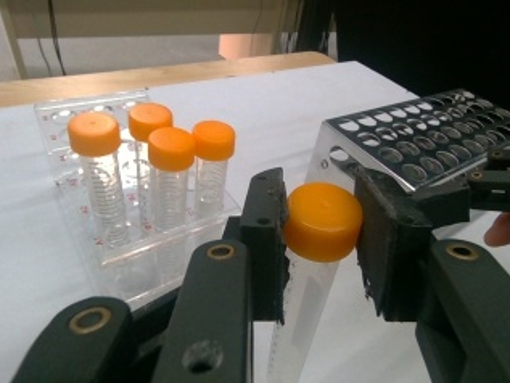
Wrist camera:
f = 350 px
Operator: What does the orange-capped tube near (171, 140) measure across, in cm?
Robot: 1.6 centimetres.
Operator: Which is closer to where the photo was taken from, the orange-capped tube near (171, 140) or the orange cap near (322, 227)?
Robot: The orange cap.
